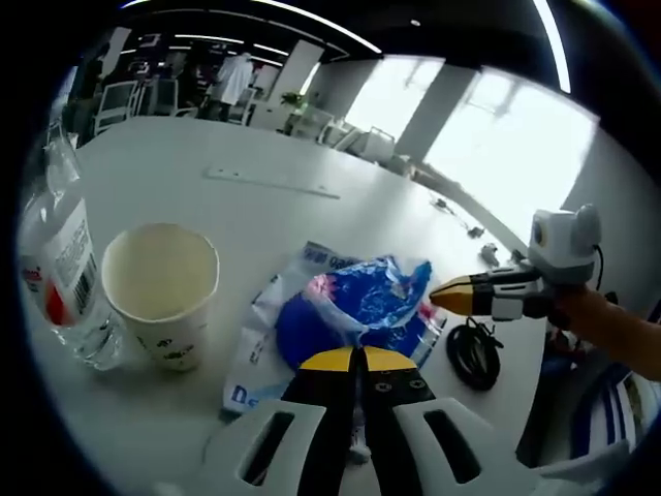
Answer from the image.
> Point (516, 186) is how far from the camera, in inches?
67.6 in.
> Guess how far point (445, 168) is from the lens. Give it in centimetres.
237.1 cm.
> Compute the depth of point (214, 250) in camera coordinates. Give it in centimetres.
10.3 cm.
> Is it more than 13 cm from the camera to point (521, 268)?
Yes.
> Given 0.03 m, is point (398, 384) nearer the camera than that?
No.
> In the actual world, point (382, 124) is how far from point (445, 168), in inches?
58.9 in.
